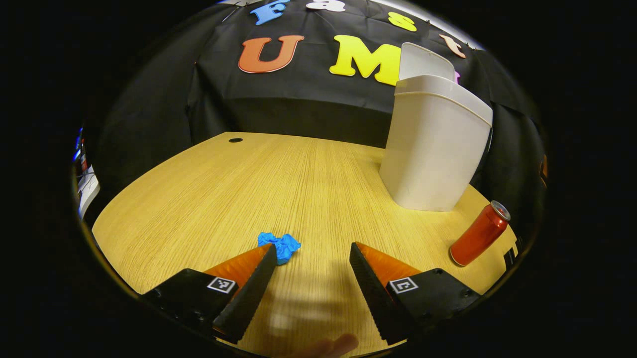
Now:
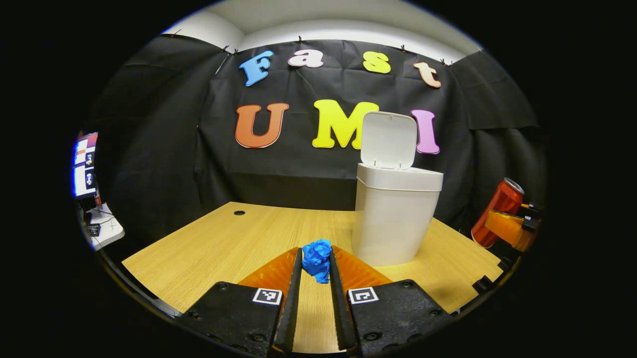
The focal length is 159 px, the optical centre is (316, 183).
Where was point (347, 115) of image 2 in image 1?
[371, 51]
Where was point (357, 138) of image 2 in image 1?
[382, 71]
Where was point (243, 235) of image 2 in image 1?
[238, 161]
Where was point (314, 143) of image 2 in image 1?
[332, 69]
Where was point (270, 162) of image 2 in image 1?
[278, 87]
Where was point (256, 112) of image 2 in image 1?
[265, 43]
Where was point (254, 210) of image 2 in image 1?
[254, 137]
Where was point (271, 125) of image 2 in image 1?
[282, 52]
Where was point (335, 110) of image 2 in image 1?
[358, 44]
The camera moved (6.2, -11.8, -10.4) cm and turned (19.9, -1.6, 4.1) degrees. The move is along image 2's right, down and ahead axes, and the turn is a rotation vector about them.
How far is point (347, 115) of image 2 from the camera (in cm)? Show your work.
Match in image 1: (371, 51)
Lens distortion: too large to triangulate
Depth ≈ 77.5 cm
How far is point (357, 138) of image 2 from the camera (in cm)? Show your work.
Match in image 1: (382, 71)
Lens distortion: too large to triangulate
Depth ≈ 77.4 cm
